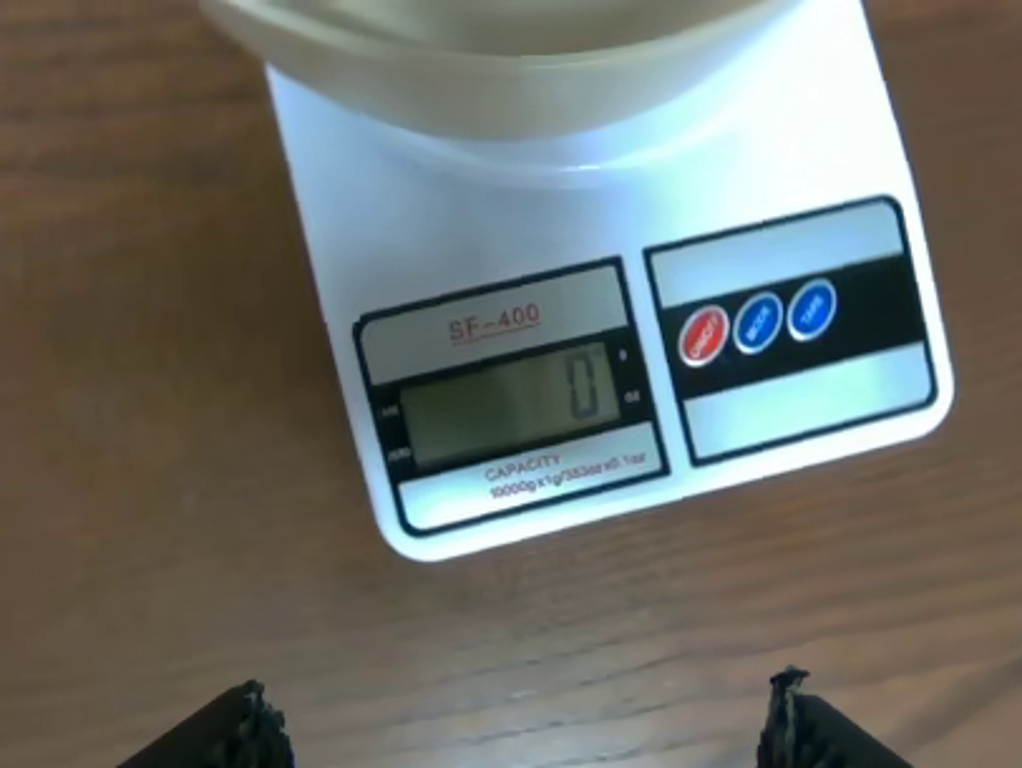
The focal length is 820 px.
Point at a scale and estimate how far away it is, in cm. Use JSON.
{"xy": [630, 303], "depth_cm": 20.0}
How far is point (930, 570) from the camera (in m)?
0.219
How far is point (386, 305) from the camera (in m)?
0.196
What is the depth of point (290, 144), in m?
0.196
